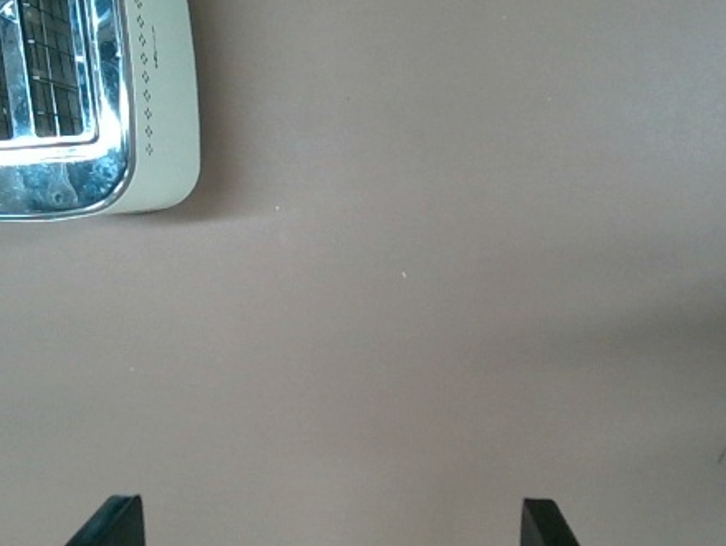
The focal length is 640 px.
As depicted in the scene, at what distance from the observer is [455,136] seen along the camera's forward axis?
1.995 feet

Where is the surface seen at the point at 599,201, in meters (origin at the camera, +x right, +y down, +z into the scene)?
(0.225, -0.068, 0.607)

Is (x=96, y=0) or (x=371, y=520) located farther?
(x=371, y=520)

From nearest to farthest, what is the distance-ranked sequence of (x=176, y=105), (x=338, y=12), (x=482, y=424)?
(x=176, y=105) < (x=338, y=12) < (x=482, y=424)

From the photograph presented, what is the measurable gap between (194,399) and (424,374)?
23.6cm

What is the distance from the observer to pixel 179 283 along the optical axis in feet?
2.106

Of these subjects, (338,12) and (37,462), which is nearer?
(338,12)

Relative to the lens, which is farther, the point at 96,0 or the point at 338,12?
the point at 338,12

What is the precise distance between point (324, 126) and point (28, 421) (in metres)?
0.434

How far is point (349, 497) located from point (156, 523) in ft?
0.689

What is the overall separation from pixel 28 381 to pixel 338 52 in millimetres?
459

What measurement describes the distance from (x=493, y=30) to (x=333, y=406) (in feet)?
1.287

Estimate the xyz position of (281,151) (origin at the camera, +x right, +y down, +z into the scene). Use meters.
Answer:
(-0.077, -0.116, 0.620)

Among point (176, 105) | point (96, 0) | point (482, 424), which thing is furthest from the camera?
point (482, 424)

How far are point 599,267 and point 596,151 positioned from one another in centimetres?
11.0

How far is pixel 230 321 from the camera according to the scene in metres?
0.643

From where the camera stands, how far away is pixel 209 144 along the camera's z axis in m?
0.623

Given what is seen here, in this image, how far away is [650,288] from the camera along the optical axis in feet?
2.014

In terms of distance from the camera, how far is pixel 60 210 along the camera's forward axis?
0.472m

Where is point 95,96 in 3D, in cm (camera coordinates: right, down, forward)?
(-18.9, -12.4, 45.7)

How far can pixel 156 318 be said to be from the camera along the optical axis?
648 millimetres

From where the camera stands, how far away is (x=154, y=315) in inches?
25.48

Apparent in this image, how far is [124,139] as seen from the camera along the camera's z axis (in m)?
0.460
